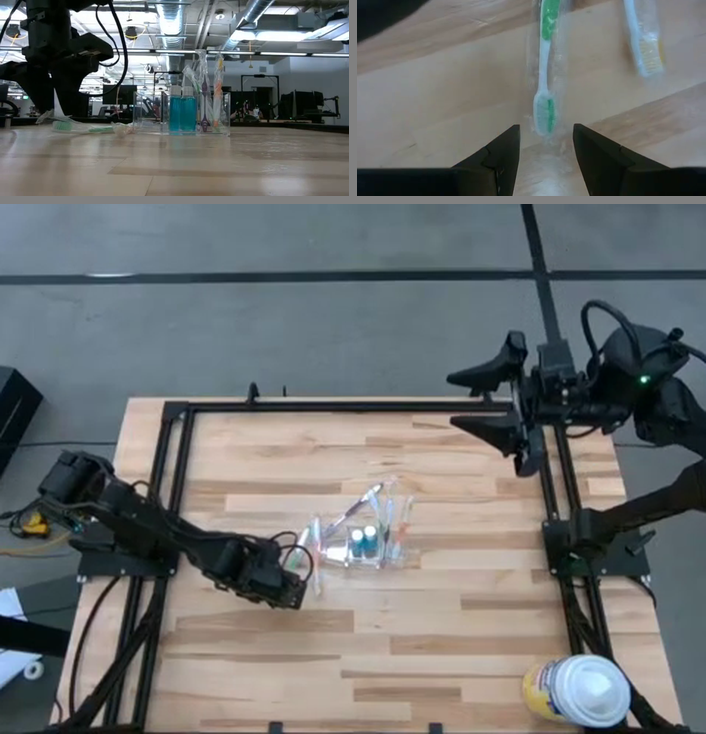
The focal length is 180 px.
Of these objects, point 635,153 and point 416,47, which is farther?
point 416,47

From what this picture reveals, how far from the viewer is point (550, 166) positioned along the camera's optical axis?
0.502 ft

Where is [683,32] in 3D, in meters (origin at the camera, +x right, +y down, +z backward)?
(0.122, -0.054, -0.141)

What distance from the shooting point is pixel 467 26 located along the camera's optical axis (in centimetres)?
10.8

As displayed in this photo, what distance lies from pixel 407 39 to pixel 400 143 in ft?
0.229

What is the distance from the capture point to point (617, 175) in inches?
2.45

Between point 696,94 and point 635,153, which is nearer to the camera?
point 635,153

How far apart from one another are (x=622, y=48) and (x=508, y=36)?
86 mm

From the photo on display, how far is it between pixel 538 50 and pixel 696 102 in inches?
6.42

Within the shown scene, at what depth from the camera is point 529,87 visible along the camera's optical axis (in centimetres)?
12.8

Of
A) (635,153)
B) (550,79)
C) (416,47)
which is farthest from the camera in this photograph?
(550,79)

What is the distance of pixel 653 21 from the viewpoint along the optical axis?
0.435 feet

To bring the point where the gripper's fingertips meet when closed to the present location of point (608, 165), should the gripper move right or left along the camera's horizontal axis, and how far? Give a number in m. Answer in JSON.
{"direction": "right", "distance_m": 0.019}

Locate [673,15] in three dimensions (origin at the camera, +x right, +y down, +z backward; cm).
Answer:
(10.8, -6.5, -13.5)

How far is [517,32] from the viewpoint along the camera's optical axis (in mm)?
115

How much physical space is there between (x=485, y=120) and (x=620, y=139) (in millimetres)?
120

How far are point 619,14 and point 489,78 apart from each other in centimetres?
10.3

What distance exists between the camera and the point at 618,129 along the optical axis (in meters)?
0.157

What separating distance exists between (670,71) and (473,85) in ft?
0.530

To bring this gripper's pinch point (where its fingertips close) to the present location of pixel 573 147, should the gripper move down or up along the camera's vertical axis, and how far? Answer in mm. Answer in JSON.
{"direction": "down", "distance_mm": 22}

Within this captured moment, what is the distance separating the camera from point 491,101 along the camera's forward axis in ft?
0.410

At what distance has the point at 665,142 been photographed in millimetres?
175

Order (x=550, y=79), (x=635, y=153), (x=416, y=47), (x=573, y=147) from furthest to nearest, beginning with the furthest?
(x=573, y=147) > (x=550, y=79) > (x=416, y=47) > (x=635, y=153)

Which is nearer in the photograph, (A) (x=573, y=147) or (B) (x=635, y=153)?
(B) (x=635, y=153)

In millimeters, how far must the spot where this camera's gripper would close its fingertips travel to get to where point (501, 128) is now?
41

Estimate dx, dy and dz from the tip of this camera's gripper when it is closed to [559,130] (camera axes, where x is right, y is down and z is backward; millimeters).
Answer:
(12, 6, -35)

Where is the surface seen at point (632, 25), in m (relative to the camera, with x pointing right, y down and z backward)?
(0.075, -0.055, -0.130)
